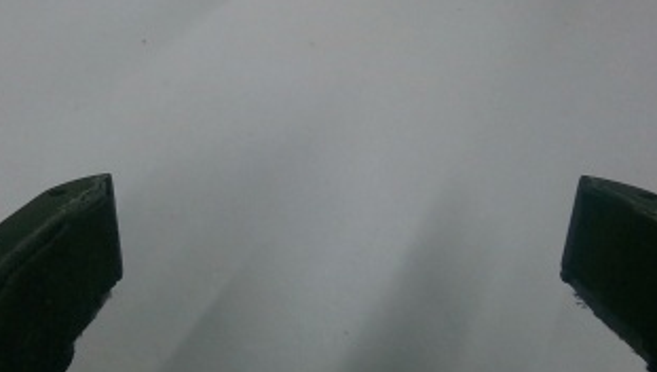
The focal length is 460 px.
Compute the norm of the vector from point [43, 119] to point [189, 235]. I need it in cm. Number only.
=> 6.9
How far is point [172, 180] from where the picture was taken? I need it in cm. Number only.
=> 14.5
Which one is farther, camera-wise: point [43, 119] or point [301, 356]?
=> point [43, 119]
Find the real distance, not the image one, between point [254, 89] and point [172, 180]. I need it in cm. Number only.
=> 4.8
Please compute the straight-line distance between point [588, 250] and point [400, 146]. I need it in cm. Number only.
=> 8.2
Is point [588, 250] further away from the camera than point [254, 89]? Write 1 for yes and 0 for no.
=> 0
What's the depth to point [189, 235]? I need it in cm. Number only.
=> 13.7
